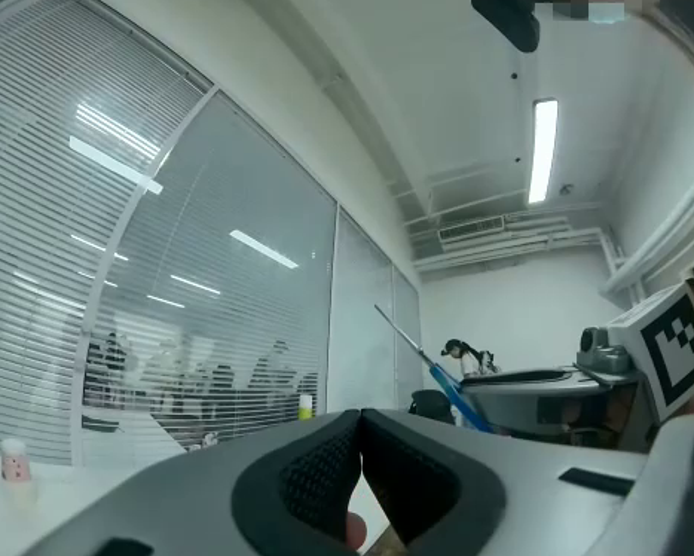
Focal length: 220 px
**Work out how far point (161, 419) is from point (427, 228).
(1) 360.8 cm
(2) 529.8 cm**
(1)

**Work out how far point (225, 196) is from point (226, 223).
(1) 11.8 cm
(2) 6.6 cm
(3) 21.0 cm
(4) 37.4 cm**
(1)

**Work out how far point (433, 260) is from point (382, 133).
(1) 186.0 cm
(2) 123.3 cm**
(1)

**So how far away from us is point (433, 260) in this picture?
(1) 316.1 cm
(2) 172.6 cm
(3) 51.5 cm
(4) 94.3 cm**
(1)

**Where along the depth axis is point (382, 133), counting from the camera?
(1) 205.2 cm
(2) 121.1 cm**
(1)

**How far is point (225, 196) from me, looking through this camera?
(1) 149.5 cm
(2) 85.6 cm**
(2)

